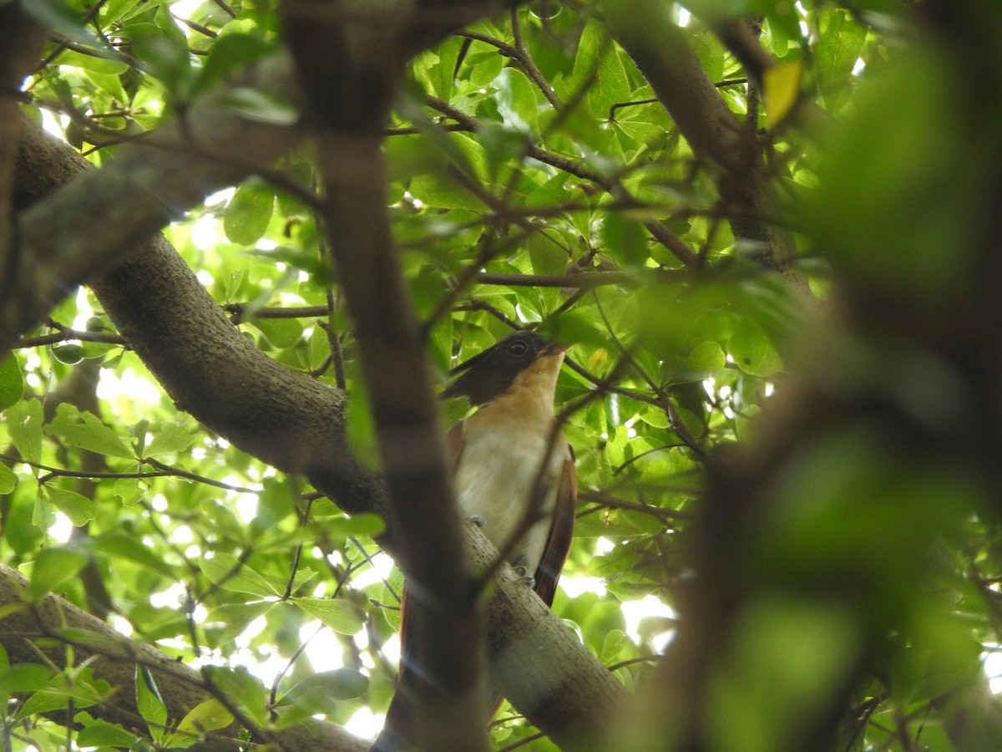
The physical width of the yellowing leaf at pixel [781, 90] comes out to 0.02 m.
The distance from the camera to the yellowing leaf at pixel [781, 90] is 0.81 m.
